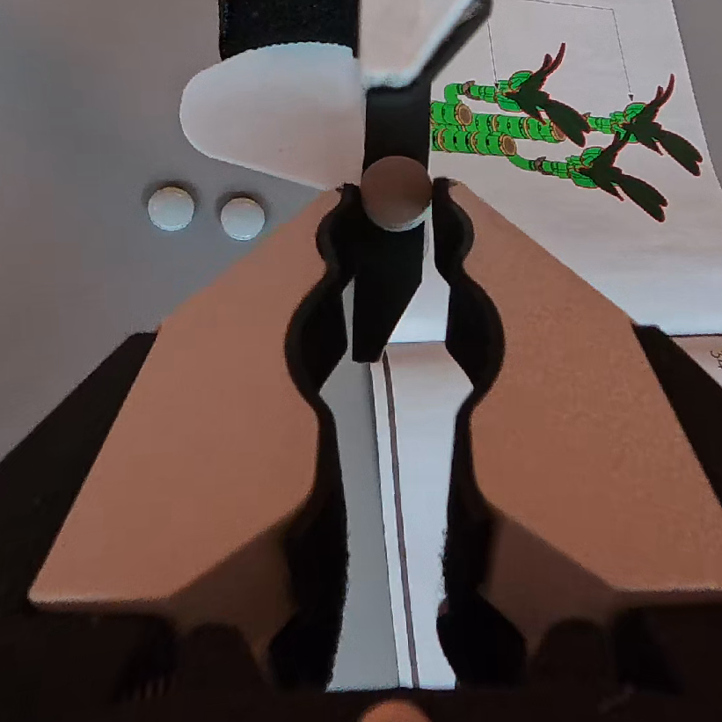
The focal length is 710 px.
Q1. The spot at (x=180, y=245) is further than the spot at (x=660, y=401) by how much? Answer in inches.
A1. 7.0 inches

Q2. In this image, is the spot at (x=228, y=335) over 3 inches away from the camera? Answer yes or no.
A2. Yes

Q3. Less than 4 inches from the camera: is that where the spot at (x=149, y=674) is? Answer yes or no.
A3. Yes

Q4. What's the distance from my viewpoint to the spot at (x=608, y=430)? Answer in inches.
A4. 3.2 inches

